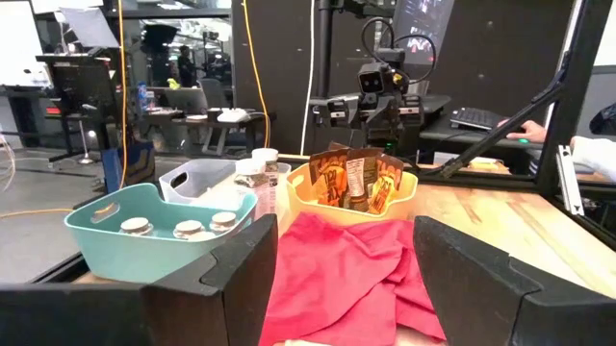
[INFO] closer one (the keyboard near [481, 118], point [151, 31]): The keyboard near [481, 118]
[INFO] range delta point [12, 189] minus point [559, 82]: 235 cm
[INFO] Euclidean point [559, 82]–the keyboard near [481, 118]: 55 cm
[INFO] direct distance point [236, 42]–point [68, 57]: 139 cm
